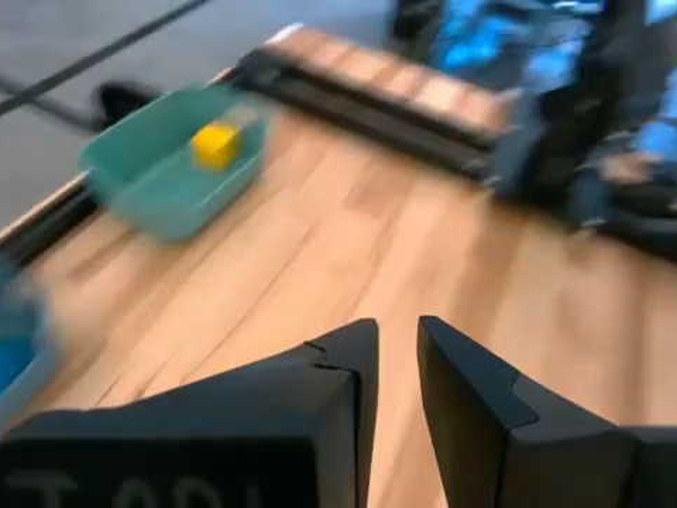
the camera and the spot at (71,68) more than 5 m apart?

no

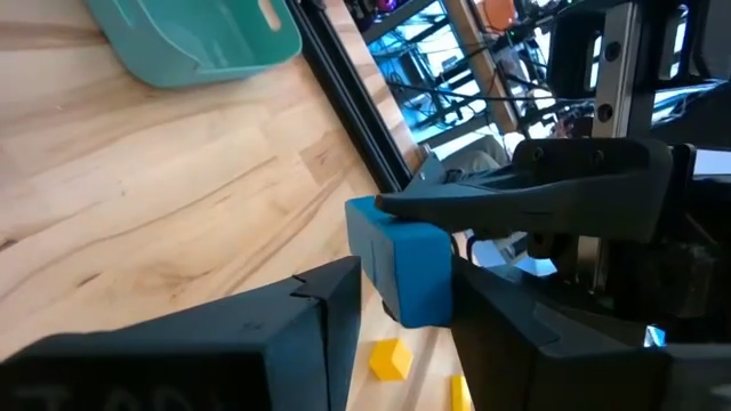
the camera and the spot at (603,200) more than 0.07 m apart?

yes

